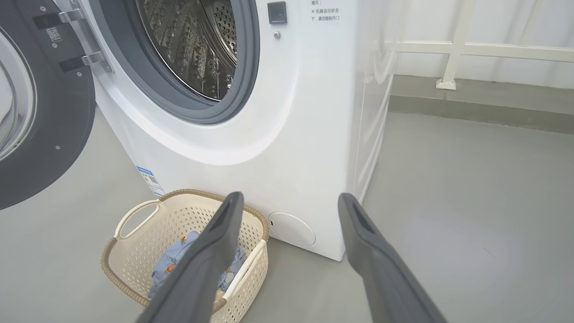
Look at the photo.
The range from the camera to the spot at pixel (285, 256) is fifty-five centimetres.
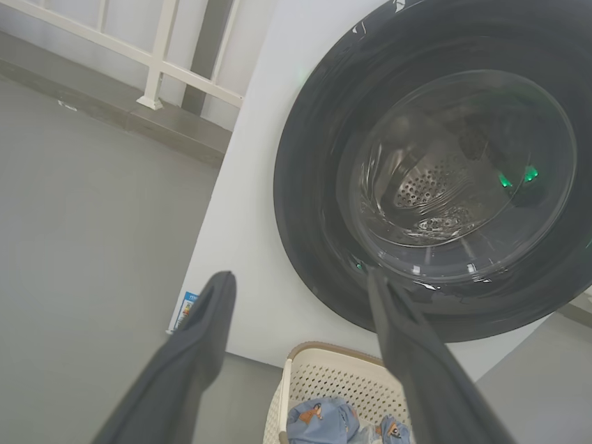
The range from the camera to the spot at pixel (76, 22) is one hundred twenty-two centimetres.
